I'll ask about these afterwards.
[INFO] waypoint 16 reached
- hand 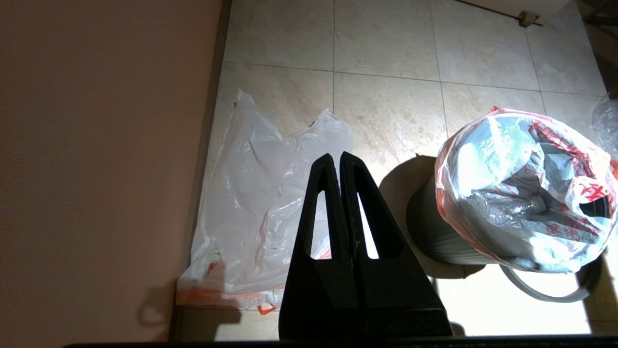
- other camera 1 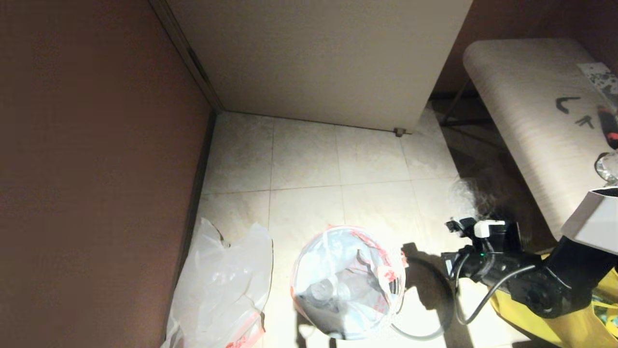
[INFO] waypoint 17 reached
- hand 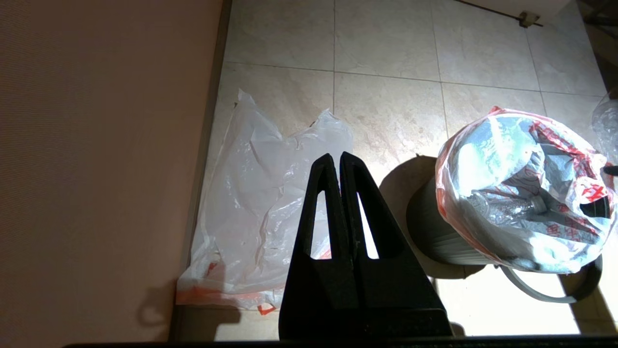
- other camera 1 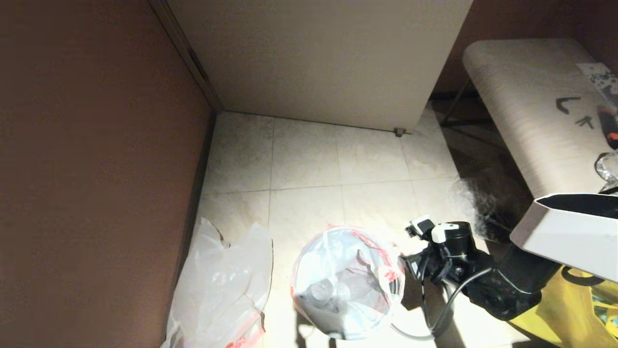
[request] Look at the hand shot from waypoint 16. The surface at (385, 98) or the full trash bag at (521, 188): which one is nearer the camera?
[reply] full trash bag at (521, 188)
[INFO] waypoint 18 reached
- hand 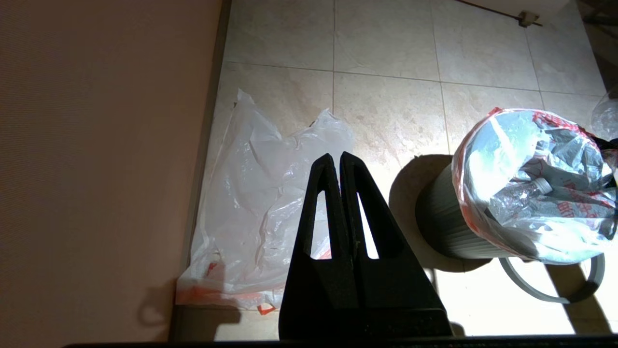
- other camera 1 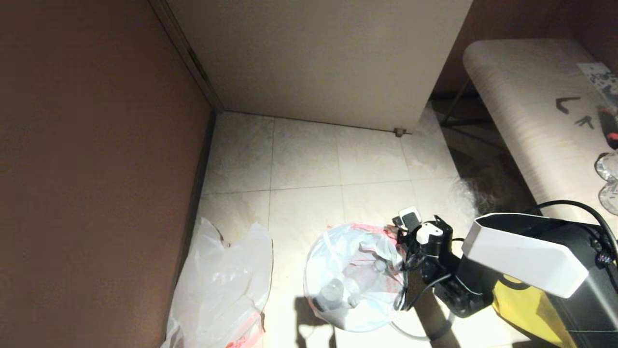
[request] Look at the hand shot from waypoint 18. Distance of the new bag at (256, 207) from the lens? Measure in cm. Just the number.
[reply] 54.4
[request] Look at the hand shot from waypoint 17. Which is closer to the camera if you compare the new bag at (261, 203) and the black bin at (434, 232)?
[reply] new bag
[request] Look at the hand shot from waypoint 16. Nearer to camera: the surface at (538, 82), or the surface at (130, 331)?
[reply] surface at (130, 331)
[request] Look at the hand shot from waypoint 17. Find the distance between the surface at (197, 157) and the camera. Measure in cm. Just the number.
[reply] 62.1
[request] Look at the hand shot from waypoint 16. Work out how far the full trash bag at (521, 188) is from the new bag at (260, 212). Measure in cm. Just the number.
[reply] 42.4
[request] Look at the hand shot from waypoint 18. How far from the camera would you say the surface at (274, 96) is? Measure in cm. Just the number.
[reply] 80.4
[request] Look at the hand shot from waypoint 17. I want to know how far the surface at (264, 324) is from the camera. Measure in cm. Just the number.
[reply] 63.9
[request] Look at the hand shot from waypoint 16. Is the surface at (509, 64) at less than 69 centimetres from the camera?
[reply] No
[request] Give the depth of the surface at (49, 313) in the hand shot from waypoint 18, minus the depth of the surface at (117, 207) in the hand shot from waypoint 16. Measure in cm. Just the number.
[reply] -8.4
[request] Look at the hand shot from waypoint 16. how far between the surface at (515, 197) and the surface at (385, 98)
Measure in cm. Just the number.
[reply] 45.4
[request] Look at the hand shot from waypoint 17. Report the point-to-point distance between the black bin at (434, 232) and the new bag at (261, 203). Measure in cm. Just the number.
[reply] 34.7
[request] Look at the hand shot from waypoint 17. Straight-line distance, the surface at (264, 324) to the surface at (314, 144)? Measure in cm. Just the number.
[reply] 37.5
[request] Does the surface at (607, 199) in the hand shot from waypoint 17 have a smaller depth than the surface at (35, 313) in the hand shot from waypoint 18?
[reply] No
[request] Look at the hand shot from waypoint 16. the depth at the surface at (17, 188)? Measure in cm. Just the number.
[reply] 20.3
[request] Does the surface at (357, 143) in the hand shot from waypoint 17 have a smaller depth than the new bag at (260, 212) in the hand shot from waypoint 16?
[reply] No
